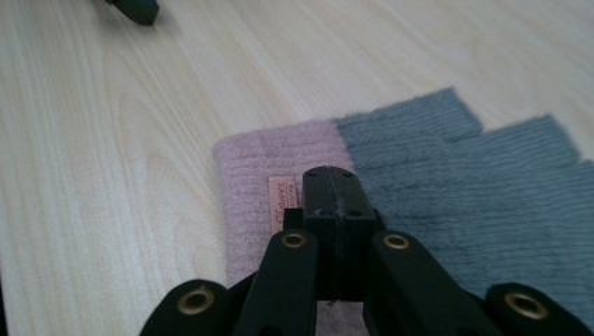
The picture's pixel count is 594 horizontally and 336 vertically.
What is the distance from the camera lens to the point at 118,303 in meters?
0.11

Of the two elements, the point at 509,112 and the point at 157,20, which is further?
the point at 157,20

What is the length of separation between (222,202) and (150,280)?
0.04 m

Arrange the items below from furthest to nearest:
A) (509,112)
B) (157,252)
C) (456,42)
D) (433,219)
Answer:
(456,42), (509,112), (157,252), (433,219)

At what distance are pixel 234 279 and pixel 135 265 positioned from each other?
0.05 metres

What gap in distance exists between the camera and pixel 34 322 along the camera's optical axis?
113mm

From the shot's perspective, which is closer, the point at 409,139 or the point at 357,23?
the point at 409,139

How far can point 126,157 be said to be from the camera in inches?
5.61

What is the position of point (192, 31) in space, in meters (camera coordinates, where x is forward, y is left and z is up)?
(0.178, 0.061, 0.080)

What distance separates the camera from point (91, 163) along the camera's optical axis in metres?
0.14

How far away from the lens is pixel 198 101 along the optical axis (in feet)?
0.51

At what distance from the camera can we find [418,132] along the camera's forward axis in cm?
13.6

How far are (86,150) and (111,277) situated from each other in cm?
6.5

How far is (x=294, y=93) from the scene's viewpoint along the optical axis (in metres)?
0.15

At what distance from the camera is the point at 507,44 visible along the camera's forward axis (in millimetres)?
164

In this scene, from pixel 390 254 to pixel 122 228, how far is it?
0.367ft

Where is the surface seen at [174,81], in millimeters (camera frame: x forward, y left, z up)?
(162, 65, 46)

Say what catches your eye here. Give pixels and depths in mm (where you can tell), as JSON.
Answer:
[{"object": "glove", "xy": [456, 168], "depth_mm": 114}, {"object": "small sewn label", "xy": [282, 202]}]
